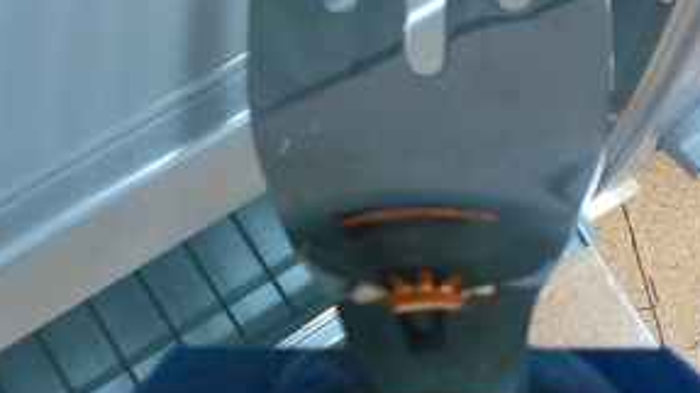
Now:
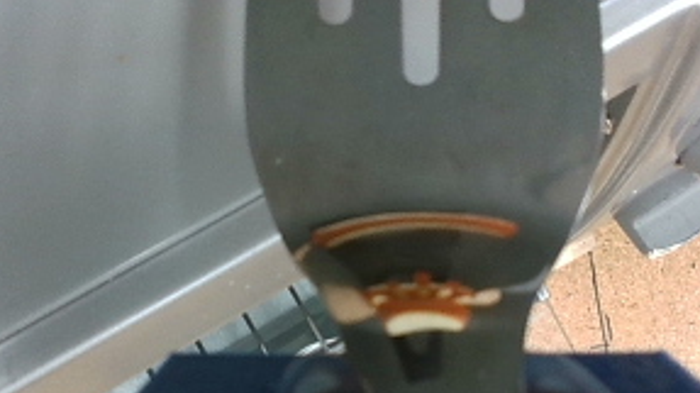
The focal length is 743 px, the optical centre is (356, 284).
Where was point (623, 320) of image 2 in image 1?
[667, 282]
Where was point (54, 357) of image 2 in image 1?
[170, 146]
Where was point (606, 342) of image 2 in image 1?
[652, 304]
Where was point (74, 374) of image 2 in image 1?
[186, 174]
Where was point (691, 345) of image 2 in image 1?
out of view
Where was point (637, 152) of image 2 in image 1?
[694, 28]
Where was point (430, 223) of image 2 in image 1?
moved
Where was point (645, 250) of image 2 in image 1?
[695, 171]
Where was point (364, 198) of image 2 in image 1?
moved
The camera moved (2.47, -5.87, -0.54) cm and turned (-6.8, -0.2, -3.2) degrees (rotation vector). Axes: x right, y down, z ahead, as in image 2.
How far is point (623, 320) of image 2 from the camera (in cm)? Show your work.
In image 1: (667, 282)
Lens distortion: small
Without the rotation = (667, 282) rotated by (6.8, 0.2, 3.2) degrees = (674, 211)
Shift in y = 211 - 320 = -109 px
Pixels from centre = 211 - 284 = -73 px
Depth = (focal length × move down - pixels from centre × move ahead) / shift = (743 × (-5.87) - (-73) × (-0.54)) / (-109) = (-4361.41 - 39.42) / (-109) = -4400.83 / (-109) = 40.4 cm
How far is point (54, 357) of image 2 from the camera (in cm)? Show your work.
In image 1: (170, 146)
Lens distortion: small
Without the rotation = (170, 146) rotated by (6.8, 0.2, 3.2) degrees = (178, 42)
Shift in y = 42 - 357 = -315 px
Pixels from centre = 42 - 284 = -242 px
Depth = (focal length × move down - pixels from centre × move ahead) / shift = (743 × (-5.87) - (-242) × (-0.54)) / (-315) = (-4361.41 - 130.68) / (-315) = -4492.09 / (-315) = 14.3 cm
